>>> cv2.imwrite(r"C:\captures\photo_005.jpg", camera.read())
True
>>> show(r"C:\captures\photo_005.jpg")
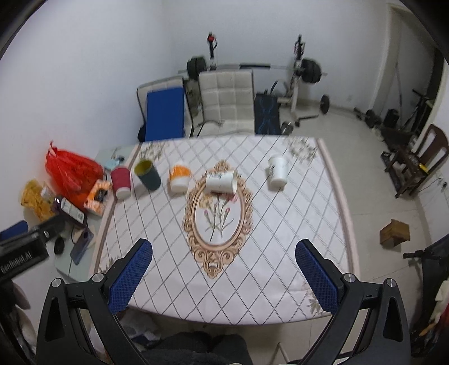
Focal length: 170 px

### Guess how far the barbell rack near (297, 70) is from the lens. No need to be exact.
60 inches

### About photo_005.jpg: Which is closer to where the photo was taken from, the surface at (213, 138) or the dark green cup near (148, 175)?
the dark green cup near (148, 175)

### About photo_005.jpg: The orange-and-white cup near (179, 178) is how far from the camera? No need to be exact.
22 inches

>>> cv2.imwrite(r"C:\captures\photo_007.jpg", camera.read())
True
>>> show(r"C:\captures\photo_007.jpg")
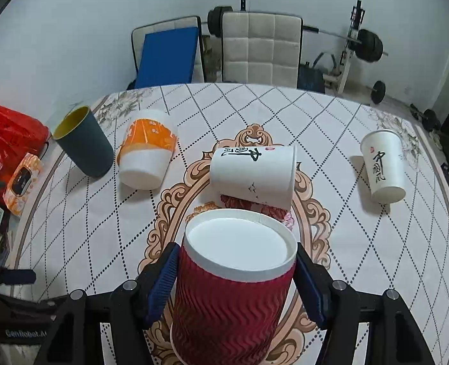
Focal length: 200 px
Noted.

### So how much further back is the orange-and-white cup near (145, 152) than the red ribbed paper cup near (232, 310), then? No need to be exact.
6 inches

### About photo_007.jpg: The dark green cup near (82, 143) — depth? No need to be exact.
9 inches

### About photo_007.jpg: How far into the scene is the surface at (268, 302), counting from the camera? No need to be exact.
3 inches

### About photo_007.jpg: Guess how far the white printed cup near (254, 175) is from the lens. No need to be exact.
8 inches

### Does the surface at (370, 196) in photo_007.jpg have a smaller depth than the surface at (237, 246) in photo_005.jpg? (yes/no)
yes

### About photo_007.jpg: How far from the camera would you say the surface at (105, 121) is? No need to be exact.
15 inches

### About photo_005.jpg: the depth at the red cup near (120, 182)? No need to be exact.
23 inches

